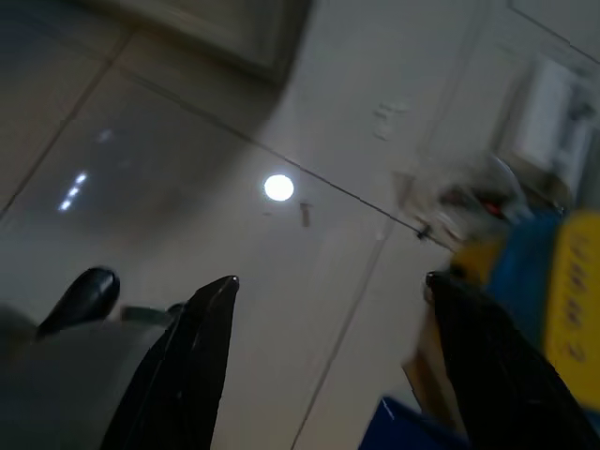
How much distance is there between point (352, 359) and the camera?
633 millimetres

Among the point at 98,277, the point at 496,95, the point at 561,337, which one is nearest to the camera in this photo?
the point at 561,337

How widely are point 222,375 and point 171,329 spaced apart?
0.067 feet

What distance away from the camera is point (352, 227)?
67.0 cm

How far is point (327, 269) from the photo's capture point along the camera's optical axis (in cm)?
65.0

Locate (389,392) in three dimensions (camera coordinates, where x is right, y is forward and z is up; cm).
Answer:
(15.1, 63.1, -28.7)

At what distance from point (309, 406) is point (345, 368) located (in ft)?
0.268

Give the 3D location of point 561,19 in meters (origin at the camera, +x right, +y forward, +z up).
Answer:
(0.589, 0.856, 0.449)

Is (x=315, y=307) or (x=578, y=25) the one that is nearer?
(x=315, y=307)

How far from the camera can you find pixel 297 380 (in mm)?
612

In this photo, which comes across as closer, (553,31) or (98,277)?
(98,277)

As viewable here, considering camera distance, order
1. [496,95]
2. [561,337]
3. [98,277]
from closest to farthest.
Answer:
1. [561,337]
2. [98,277]
3. [496,95]

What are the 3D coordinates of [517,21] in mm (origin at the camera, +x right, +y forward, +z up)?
(479, 833, 435)

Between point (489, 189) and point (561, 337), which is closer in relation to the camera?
point (561, 337)

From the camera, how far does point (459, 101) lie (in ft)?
2.509

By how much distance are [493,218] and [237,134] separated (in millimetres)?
467

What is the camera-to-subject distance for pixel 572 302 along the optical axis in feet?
1.313

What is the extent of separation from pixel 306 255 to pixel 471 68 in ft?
1.736

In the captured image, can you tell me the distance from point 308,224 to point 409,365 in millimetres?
293

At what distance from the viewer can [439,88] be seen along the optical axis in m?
0.763

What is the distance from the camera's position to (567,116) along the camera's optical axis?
0.676 metres

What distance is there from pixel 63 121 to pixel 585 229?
740mm

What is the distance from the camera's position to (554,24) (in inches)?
33.47
